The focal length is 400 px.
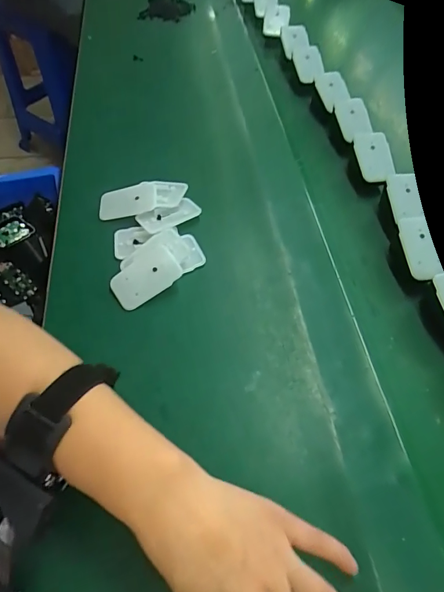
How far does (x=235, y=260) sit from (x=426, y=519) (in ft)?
0.891

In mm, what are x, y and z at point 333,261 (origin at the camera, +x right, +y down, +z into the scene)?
(116, -36, 420)

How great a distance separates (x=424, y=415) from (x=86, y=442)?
0.270 metres

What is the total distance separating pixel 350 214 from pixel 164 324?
9.90 inches

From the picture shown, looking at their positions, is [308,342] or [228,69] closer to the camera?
[308,342]

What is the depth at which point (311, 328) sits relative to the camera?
380mm

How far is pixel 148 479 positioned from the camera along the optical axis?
23.8 centimetres

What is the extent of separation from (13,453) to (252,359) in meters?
0.197

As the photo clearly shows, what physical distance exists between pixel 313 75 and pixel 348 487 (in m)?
0.508

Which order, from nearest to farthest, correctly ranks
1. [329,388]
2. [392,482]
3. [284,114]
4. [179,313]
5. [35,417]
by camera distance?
[35,417] → [392,482] → [329,388] → [179,313] → [284,114]

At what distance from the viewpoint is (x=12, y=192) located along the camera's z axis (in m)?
0.659

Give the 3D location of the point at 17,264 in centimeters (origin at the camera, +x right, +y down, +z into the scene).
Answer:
(-30.2, -4.7, 59.6)

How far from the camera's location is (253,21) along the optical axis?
0.667 metres

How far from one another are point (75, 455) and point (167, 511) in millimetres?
63

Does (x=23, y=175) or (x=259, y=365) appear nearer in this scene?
(x=259, y=365)

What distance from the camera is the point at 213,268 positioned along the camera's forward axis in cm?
41.6

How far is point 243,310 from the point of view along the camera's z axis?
38.7cm

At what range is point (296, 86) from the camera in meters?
0.580

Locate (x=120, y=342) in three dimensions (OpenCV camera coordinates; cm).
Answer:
(-9.7, 4.4, 38.5)

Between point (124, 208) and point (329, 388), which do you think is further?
point (124, 208)

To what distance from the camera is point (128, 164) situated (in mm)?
930

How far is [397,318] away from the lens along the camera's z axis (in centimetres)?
38.5

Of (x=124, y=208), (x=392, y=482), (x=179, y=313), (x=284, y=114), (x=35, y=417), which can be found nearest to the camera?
(x=35, y=417)
